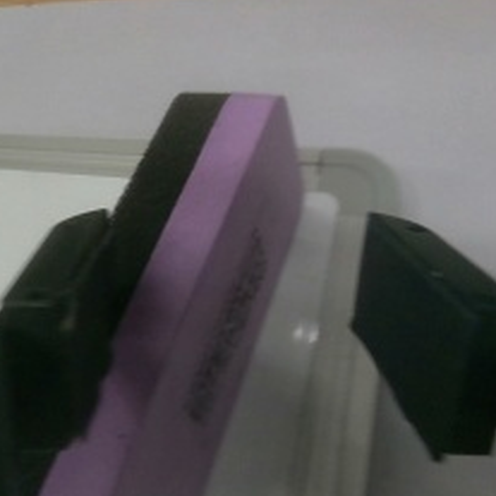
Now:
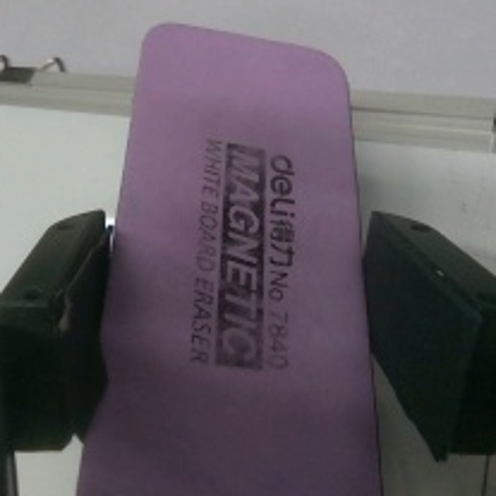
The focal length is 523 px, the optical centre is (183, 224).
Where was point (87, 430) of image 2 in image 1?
on the gripper
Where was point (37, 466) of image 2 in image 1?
out of view
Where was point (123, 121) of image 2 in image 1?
[22, 174]
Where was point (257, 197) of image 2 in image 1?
hidden
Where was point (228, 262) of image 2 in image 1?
hidden
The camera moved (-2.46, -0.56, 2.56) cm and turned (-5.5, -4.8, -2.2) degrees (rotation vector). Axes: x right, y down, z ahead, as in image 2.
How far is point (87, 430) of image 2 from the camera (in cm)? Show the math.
In image 1: it moves with the camera, so can't triangulate
Estimated depth ≈ 7.6 cm
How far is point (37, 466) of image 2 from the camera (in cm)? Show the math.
In image 1: out of view, so can't triangulate
Estimated depth ≈ 13.2 cm
